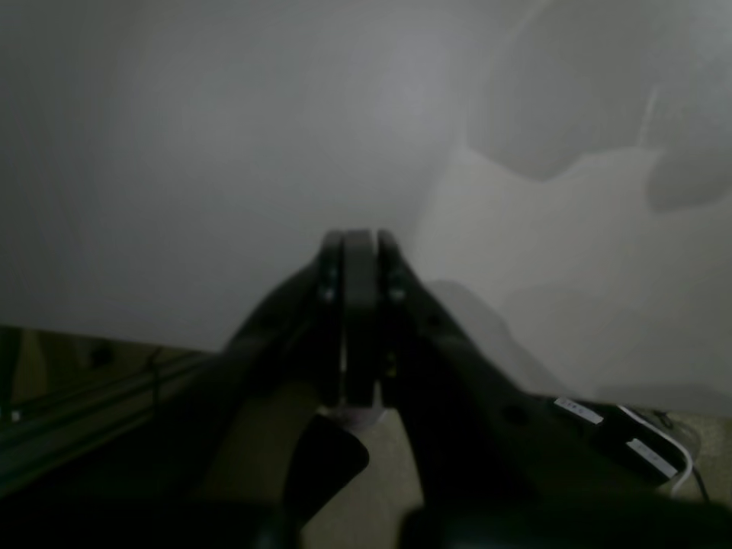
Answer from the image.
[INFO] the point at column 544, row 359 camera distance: 0.137 m.
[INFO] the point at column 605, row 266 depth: 0.126 m.
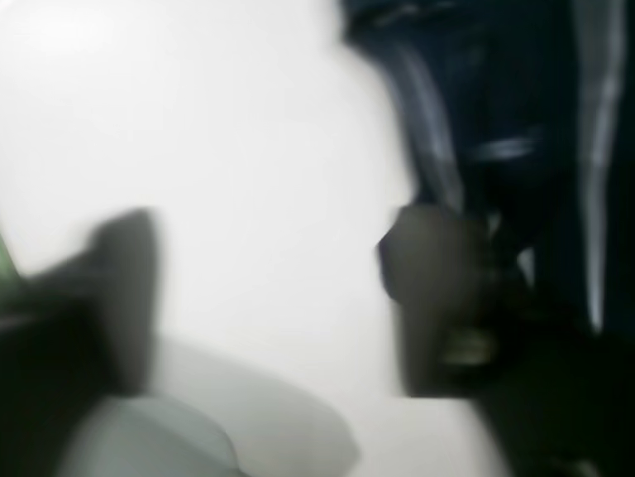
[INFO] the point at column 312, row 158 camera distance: 0.265 m.
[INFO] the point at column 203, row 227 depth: 0.346 m.
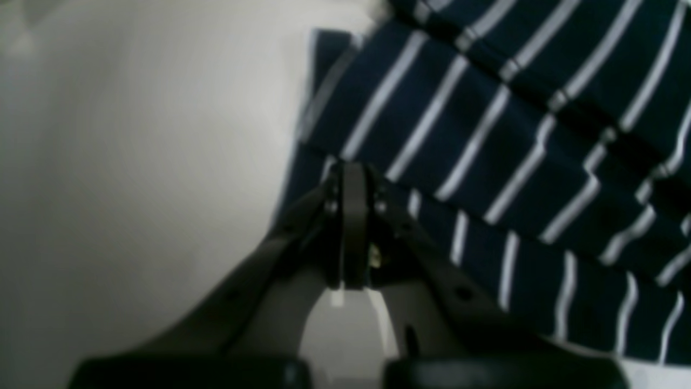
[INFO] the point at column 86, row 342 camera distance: 0.194 m.
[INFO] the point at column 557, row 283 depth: 0.149 m.
